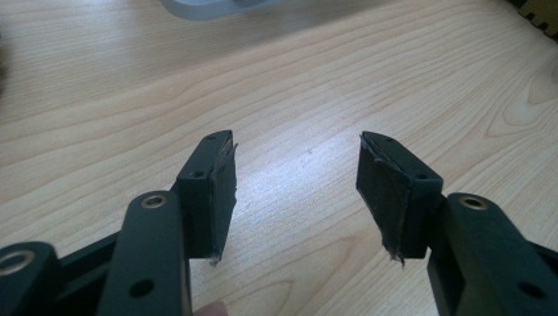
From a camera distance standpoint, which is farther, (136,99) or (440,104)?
(440,104)

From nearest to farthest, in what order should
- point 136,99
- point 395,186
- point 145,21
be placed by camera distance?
1. point 395,186
2. point 136,99
3. point 145,21

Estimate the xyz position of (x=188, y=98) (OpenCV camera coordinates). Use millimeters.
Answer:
(-54, -36, 173)

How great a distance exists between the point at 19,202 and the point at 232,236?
3.77 inches

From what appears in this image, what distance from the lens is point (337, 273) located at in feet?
0.45

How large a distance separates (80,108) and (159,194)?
11.4 centimetres

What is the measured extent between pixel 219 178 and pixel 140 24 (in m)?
0.17

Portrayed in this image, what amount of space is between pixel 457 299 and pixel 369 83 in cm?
17.3

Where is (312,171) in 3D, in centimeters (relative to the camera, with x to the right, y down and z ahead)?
(2.0, 0.8, 16.3)

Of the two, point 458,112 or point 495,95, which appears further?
point 495,95

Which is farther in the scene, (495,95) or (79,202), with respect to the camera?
(495,95)

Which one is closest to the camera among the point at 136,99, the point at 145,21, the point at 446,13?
the point at 136,99

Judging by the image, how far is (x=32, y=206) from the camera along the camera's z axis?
0.414 ft

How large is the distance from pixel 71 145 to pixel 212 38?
4.51 inches

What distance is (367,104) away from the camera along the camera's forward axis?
0.654 feet

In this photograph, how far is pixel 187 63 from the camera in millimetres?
186

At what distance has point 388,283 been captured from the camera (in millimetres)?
139

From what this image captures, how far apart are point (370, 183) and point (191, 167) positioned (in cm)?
5.9

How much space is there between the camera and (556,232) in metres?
0.17

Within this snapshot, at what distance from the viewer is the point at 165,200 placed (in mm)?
75

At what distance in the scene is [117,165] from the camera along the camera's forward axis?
143 millimetres

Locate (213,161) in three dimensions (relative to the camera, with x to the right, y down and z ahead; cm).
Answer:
(-1.9, 0.1, 8.7)

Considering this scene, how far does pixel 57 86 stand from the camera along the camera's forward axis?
15.9 centimetres
